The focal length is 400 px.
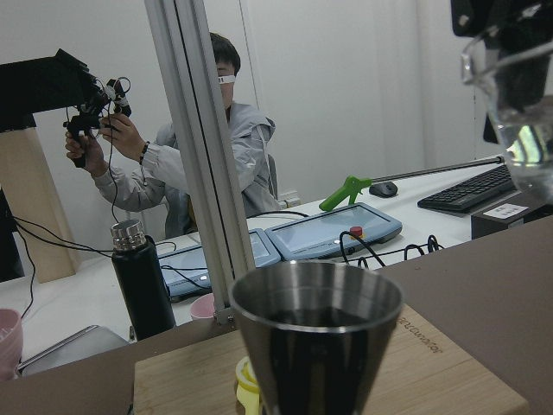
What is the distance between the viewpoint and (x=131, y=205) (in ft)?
4.505

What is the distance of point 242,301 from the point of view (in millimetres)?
170

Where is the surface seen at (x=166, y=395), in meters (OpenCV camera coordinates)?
(-0.114, 0.192, 0.416)

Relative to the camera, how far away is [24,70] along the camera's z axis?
929mm

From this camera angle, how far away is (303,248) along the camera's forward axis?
925mm

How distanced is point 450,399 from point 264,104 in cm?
227.8

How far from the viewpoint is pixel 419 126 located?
2443mm

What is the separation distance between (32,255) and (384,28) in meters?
2.312

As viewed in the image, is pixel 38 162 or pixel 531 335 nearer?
pixel 531 335

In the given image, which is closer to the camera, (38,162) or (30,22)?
(38,162)

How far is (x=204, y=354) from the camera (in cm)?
47.1

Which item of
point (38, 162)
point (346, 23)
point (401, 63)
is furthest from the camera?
point (346, 23)

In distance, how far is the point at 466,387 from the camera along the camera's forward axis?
362mm

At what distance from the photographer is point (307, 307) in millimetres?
186

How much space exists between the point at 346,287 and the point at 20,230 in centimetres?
107.2

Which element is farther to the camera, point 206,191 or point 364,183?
point 364,183

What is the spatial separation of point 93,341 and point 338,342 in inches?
26.48

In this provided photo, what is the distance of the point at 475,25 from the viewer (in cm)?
16.4

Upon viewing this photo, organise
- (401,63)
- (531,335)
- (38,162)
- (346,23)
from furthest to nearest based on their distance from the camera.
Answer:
(346,23), (401,63), (38,162), (531,335)

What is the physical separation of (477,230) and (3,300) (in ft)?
3.739

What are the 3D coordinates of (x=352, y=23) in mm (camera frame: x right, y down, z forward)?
(467, -1155, 2496)

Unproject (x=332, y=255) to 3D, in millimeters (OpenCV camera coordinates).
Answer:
(123, 102, 896)

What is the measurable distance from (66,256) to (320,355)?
3.572 feet
